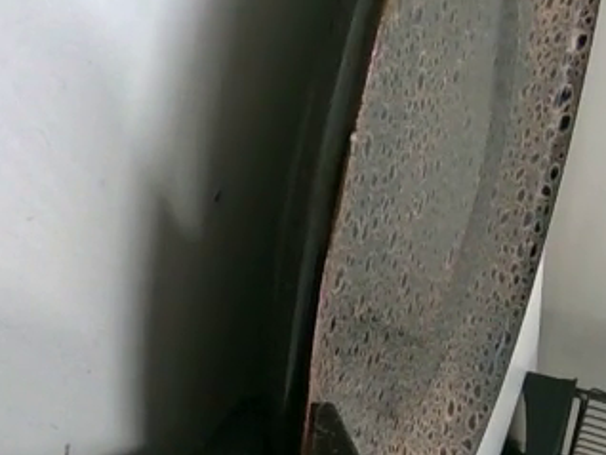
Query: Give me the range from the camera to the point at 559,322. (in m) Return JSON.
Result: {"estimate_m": 0.680}
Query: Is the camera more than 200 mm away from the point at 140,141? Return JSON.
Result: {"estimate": false}
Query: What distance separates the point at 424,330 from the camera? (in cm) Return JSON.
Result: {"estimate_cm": 22.0}
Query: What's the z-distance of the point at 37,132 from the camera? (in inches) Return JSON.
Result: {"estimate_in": 3.4}
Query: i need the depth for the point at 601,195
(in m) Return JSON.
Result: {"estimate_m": 0.516}
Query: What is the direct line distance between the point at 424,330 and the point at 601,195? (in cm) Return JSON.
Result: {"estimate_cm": 34.5}
